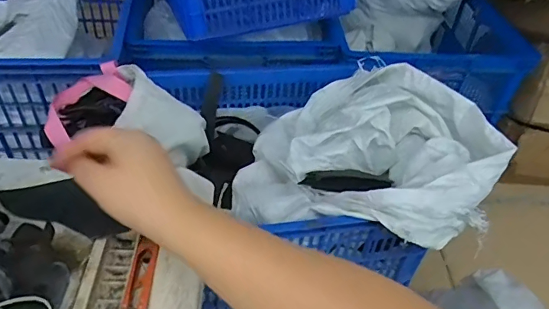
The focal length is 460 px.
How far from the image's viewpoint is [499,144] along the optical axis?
708 mm

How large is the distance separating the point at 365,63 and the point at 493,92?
1.827ft

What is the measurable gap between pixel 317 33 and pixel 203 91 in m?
0.485

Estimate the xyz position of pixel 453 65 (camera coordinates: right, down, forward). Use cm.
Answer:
(44.9, -22.3, 115.4)

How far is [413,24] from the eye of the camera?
1.501 meters

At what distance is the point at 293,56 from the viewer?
116.9cm

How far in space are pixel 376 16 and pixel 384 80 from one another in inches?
29.31

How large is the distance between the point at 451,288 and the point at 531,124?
502 millimetres

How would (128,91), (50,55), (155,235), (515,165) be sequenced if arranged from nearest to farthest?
1. (155,235)
2. (128,91)
3. (50,55)
4. (515,165)

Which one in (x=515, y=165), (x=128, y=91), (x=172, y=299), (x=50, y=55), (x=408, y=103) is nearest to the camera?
(x=172, y=299)

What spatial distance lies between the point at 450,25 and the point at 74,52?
1.132m

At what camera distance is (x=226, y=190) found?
76.2 cm

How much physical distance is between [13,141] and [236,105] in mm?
583

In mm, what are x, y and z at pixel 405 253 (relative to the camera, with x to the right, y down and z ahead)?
(213, 161, 746)

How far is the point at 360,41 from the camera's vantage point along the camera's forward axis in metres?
1.449

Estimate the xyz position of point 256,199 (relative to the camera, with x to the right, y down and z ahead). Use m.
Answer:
(-0.028, 0.069, 0.705)

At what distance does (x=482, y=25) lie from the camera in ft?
4.349

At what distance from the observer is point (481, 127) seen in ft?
2.398

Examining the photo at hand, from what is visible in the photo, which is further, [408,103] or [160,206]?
[408,103]

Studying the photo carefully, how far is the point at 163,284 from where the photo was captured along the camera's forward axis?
41.5 centimetres

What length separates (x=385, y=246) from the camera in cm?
74.3

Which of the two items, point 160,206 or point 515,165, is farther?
point 515,165
